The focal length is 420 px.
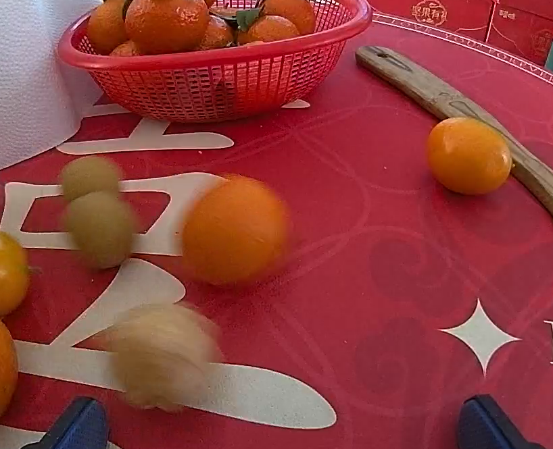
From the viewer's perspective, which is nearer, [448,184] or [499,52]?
[448,184]

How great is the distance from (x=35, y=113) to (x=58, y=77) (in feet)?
0.074

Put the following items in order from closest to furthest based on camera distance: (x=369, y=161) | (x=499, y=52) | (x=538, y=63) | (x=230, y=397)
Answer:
(x=230, y=397) → (x=369, y=161) → (x=499, y=52) → (x=538, y=63)

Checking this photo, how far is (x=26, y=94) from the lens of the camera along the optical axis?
177 millimetres

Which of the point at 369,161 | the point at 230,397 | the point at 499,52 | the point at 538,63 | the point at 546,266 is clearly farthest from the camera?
the point at 538,63

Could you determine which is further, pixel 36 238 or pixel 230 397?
pixel 36 238

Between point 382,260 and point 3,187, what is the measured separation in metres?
0.188

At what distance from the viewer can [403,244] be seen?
15.1 centimetres

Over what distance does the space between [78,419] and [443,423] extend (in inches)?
3.99

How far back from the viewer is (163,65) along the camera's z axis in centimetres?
15.4

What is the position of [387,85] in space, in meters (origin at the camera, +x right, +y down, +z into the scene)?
(0.067, -0.087, 0.239)

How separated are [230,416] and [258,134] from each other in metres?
0.135

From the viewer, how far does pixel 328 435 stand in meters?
0.103

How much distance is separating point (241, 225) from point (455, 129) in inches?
3.90

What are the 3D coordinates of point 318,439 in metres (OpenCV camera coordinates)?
(0.012, 0.059, 0.102)

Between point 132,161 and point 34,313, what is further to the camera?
point 132,161

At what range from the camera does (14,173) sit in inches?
7.49

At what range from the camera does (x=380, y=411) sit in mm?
107

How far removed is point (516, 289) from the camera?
136mm

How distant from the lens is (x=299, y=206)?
165mm

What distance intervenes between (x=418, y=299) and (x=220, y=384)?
7.1 cm

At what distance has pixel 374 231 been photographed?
155mm

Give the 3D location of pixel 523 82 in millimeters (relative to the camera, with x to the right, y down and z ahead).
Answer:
(185, -115, 264)
